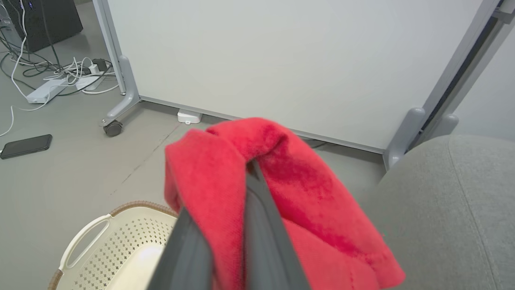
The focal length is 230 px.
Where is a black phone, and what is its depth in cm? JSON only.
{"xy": [25, 146], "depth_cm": 81.4}
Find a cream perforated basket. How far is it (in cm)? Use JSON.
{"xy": [93, 256], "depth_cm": 42.6}
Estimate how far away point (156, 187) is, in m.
0.69
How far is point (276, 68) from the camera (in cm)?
66.4
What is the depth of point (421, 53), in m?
0.51
